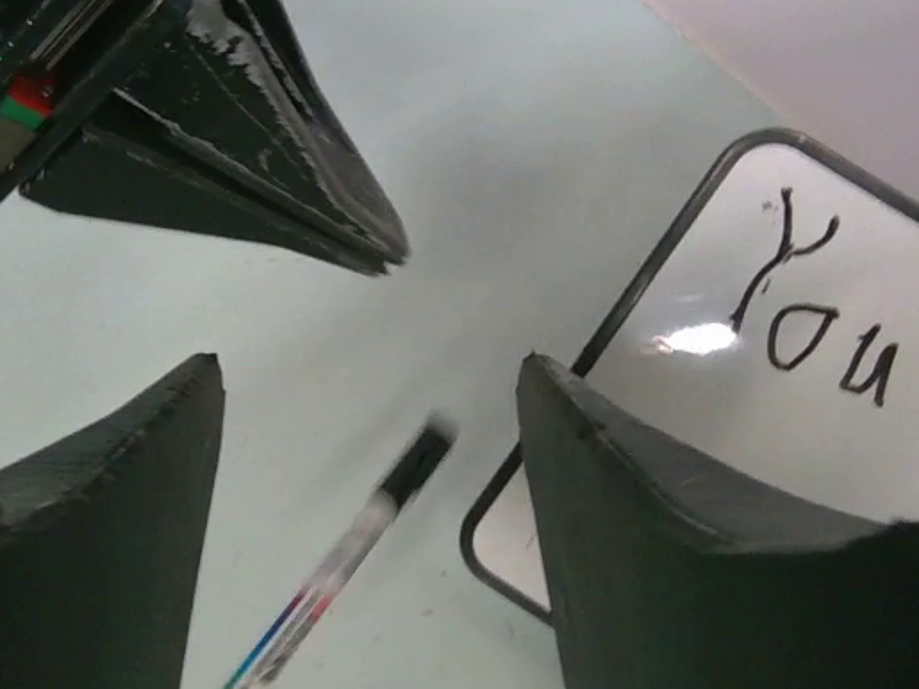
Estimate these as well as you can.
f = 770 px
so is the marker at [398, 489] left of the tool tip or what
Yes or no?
no
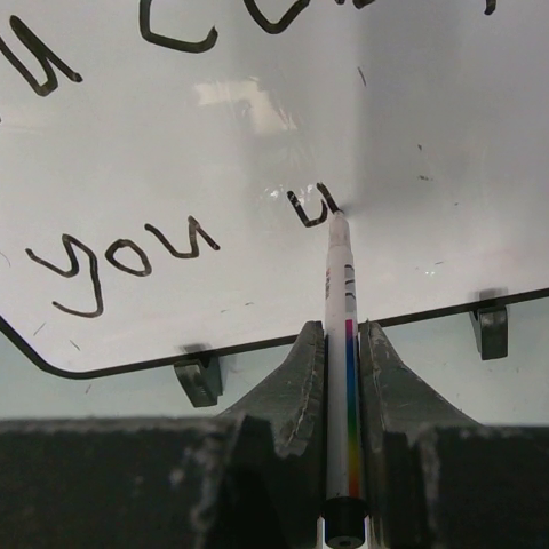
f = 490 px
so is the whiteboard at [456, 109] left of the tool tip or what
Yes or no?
no
